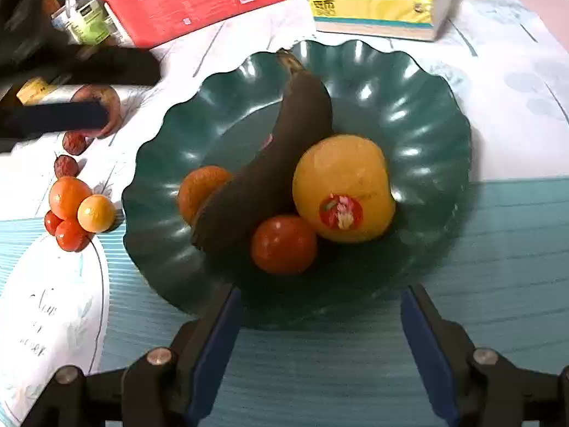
Prompt: Before I do anything, I need to know how wide the tomato at x=285, y=242 is.
1. 3.2 cm 2. 1.9 cm
Response: 1

Prompt: If you measured from the camera, would the yellow fruit at x=342, y=195 or the dark green plate at x=385, y=98 be closer?
1. the dark green plate 2. the yellow fruit
Response: 2

Prompt: Jaw opening for the yellow fruit at x=342, y=195?
1. 2.8 cm 2. 4.6 cm 3. 1.7 cm
Response: 2

Prompt: I want the one farther from the camera, the orange fruit at x=68, y=193 or the tomato at x=285, y=242.
1. the orange fruit 2. the tomato
Response: 1

